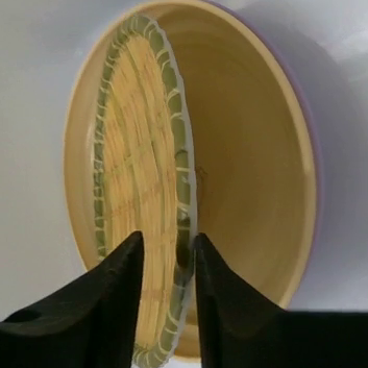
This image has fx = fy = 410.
Distance of the woven bamboo plate at (139, 171) from the lens? Answer in millimeters.
Answer:
Roughly 187 mm
Tell which is farther away: the pale yellow plate at (259, 171) or the spot at (310, 177).
Answer:
The pale yellow plate at (259, 171)
Please report the distance between the lens and the lavender plate at (315, 150). Answer in millimeters.
Answer:
Roughly 169 mm
Hey, which is nearer the camera, the spot at (218, 198) or the spot at (349, 253)?
Answer:
The spot at (349, 253)
Say the depth of the spot at (65, 59). Answer in millimeters.
Answer:
Roughly 298 mm
Can you tell me whether the spot at (320, 169) or the spot at (337, 300) is closer to the camera?
Answer:
The spot at (320, 169)
